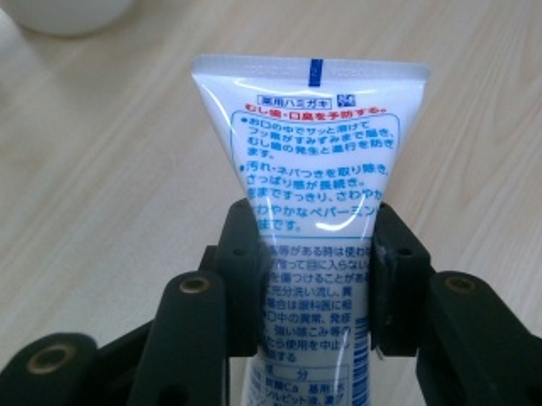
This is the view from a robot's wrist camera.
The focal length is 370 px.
Query: Judge whether the white toothpaste tube at (312, 159) lies more than 5 centimeters away from the camera.
Result: Yes.
Query: in the picture how much farther away the spot at pixel (485, 21) is than the spot at pixel (270, 349)
Report lengths in centimetres.
Result: 12.3 centimeters.
Query: Could you estimate how far the spot at pixel (437, 335) is from the camera? Report lengths in centimetres.
Result: 6.9 centimeters.
Query: Identify whichever of the spot at pixel (292, 340) and the spot at pixel (138, 142) lies farther from the camera.
Result: The spot at pixel (138, 142).
Query: distance camera the spot at pixel (27, 300)
Report lengths in centimetres.
Result: 14.5 centimeters.
Query: Tell me the distance from the camera to the spot at pixel (361, 180). Report lengths in centimetres.
Result: 8.7 centimeters.
